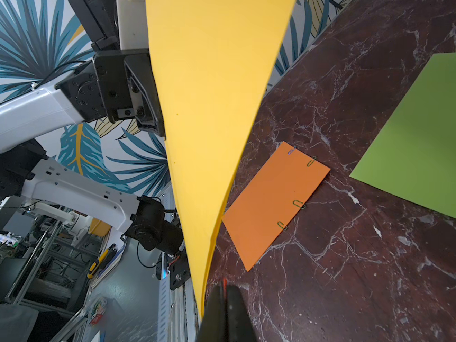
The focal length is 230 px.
(1) How long is the orange document near [290, 175] please (mm)? Number only.
Solution: 209
